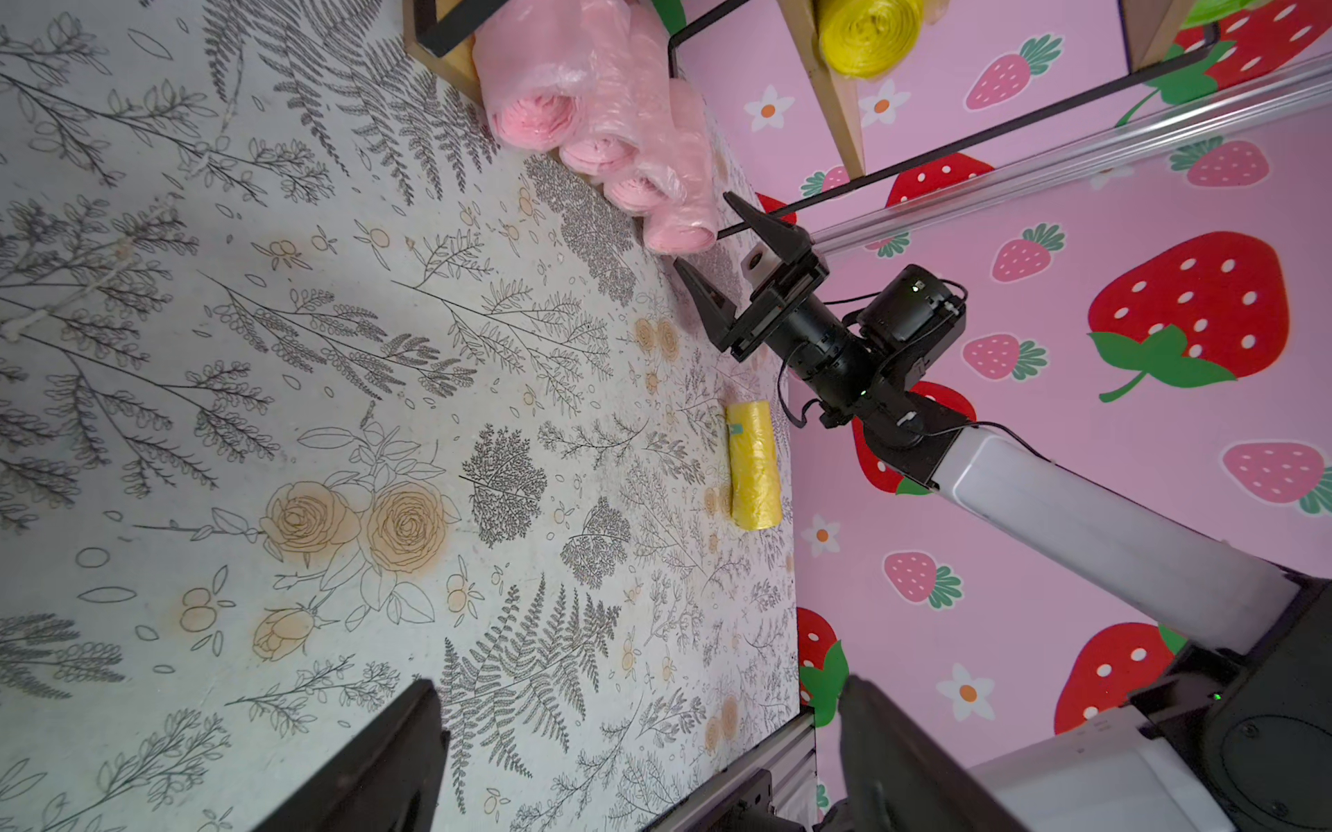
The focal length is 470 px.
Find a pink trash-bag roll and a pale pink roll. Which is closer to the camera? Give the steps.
Pink trash-bag roll: pixel (529, 50), depth ≈ 23.3 cm
Pale pink roll: pixel (599, 148), depth ≈ 30.4 cm
Comparison: 23.3 < 30.4
Answer: pink trash-bag roll
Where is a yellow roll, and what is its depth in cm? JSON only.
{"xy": [756, 478], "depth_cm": 50.1}
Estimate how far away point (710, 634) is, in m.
0.442
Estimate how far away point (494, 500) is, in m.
0.255
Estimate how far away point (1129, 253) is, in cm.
60.1
